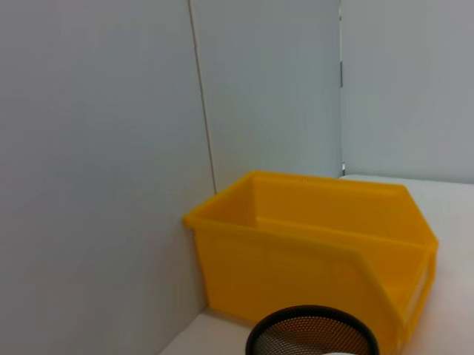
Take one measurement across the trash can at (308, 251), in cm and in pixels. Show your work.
Actual size ≈ 25.4 cm
Endpoints: (184, 225), (434, 279)
Size in the image = sqrt((434 - 184)^2 + (279 - 225)^2) = 256 px
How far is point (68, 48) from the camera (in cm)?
32.5
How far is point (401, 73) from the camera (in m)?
0.73
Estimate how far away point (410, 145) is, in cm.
76.5
